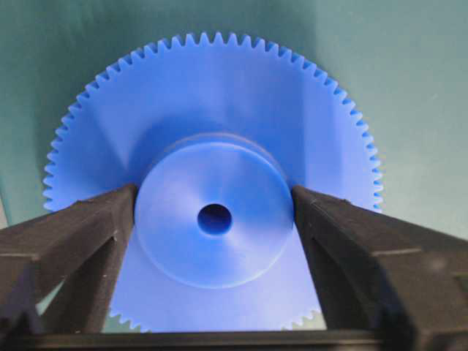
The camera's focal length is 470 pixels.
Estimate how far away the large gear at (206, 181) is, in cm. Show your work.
Real size ≈ 12.3 cm
Edge pixels: (45, 184), (380, 179)
Apparent size = √((380 − 45)² + (184 − 179)²) = 335 px
Distance from the camera = focal length × real size / apparent size = 470 × 12.3 / 335 = 17.3 cm
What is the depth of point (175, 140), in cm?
16.3
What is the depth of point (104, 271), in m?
0.14
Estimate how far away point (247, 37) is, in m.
0.16
